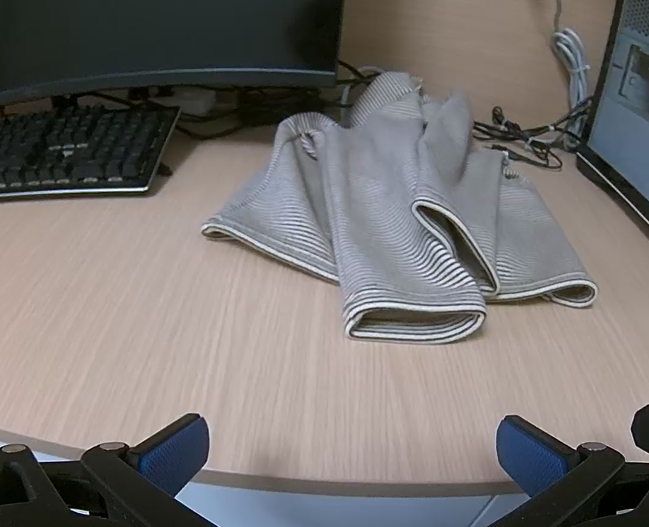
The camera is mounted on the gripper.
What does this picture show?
A crumpled grey-and-white striped piece of fabric lies on a pale wood-grain desk near a black keyboard, a monitor and some cables, with two gripper fingers at the bottom.
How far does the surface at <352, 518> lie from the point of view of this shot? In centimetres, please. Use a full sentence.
Along the camera's viewing axis, the surface at <352, 518> is 20.2 cm out.
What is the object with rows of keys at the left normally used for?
Typing on a computer
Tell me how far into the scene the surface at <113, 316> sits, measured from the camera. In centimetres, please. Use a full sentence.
The surface at <113, 316> appears at a camera distance of 27.8 cm.
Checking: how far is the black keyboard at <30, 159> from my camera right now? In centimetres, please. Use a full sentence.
The estimated depth of the black keyboard at <30, 159> from the camera is 39.5 cm.
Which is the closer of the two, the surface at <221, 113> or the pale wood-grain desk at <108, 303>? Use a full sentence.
For the surface at <221, 113> versus the pale wood-grain desk at <108, 303>, closer to the camera is the pale wood-grain desk at <108, 303>.
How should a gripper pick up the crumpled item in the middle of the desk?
Pinch a raised fold gently and lift it slowly straight up.
